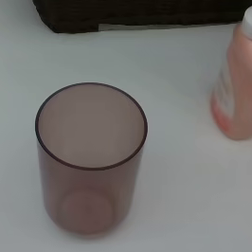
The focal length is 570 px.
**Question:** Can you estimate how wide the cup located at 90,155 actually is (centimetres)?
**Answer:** I'd estimate 6.2 cm.

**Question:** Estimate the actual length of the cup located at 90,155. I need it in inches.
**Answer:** It's about 4.3 in long.

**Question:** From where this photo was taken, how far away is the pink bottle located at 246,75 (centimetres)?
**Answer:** Roughly 42.5 cm from the viewpoint.

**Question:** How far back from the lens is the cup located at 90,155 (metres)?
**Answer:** I'd estimate 0.413 m.

